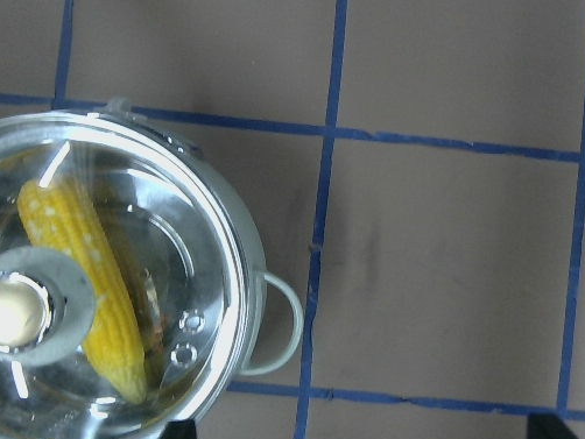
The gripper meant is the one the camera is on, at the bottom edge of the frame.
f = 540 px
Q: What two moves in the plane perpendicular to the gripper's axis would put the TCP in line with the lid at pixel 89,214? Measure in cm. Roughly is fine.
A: 18 cm to the left / 4 cm up.
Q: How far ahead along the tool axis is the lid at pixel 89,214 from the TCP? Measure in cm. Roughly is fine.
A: 24 cm.
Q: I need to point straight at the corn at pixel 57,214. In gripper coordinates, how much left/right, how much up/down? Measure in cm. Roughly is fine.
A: 20 cm to the left / 5 cm up.
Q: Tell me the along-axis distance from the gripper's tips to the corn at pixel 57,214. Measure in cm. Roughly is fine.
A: 23 cm.
